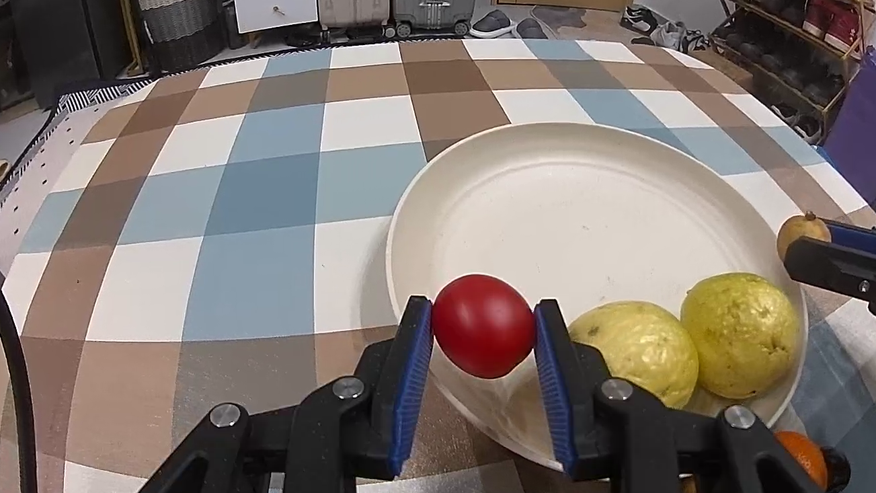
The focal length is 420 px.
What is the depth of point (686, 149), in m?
0.354
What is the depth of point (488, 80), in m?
0.412
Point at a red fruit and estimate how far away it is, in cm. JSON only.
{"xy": [485, 334], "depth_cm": 11.1}
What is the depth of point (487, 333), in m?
0.111
